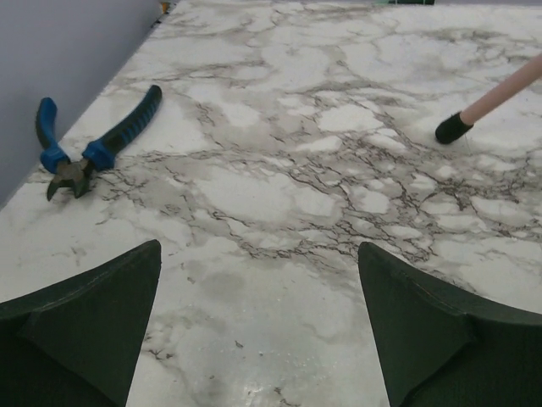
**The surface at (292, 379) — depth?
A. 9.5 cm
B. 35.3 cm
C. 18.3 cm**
C.

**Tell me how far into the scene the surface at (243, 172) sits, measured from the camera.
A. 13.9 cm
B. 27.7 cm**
B.

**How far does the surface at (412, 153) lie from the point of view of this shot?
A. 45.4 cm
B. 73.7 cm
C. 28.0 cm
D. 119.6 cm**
C.

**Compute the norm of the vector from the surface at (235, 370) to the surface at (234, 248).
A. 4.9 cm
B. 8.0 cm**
B.

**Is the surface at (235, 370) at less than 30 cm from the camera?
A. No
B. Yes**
B.

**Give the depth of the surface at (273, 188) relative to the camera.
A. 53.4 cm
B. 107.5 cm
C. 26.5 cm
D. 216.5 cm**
C.

